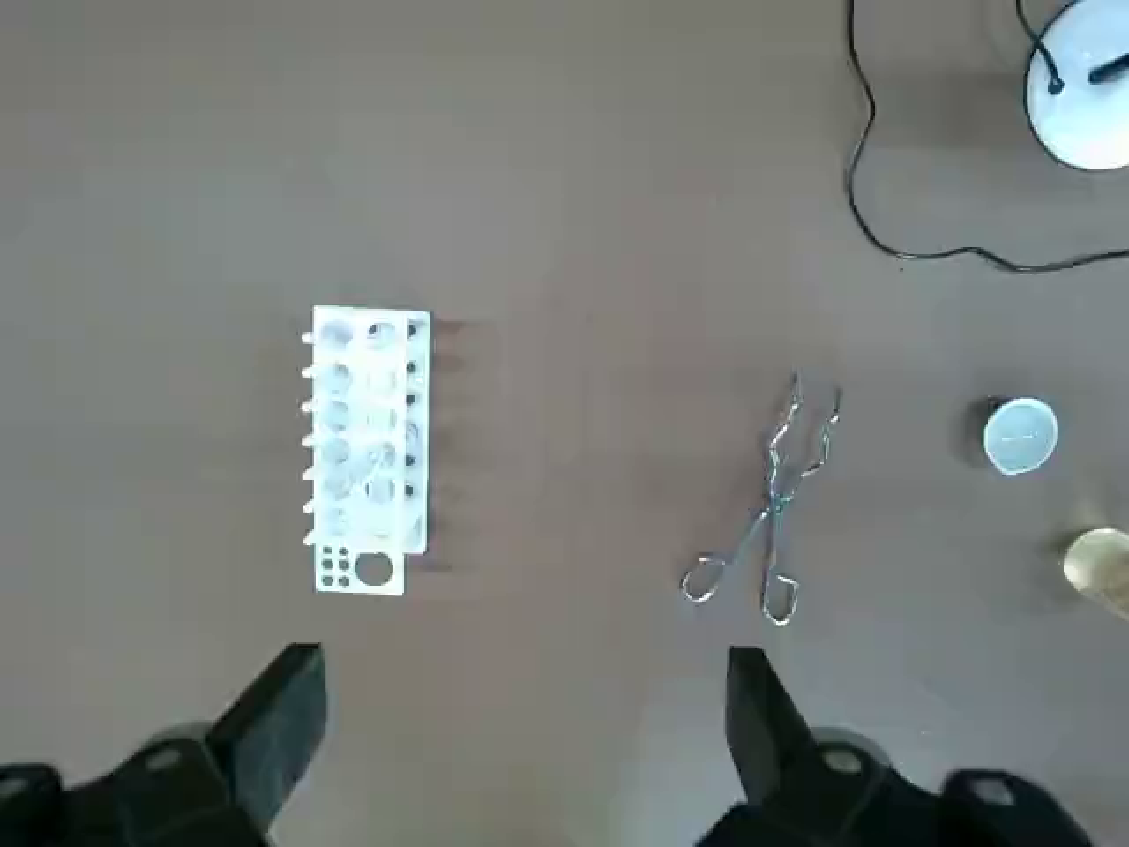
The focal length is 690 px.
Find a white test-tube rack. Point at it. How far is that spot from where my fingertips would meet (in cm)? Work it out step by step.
Where the fingertips would meet: at (531, 655), depth ≈ 15.6 cm
White test-tube rack: at (367, 450), depth ≈ 52.0 cm
Forward = object depth - fingertip depth = 52.0 - 15.6 = 36.4 cm
Right of the fingertips ≈ -14.3 cm
Down from the fingertips ≈ -3.7 cm
Distance = sqrt(forward^2 + right^2 + down^2) = sqrt(36.4^2 + (-14.3)^2 + (-3.7)^2) = 39.3 cm
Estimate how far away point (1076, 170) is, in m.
0.574
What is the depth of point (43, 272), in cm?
58.3
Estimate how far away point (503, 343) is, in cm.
59.9
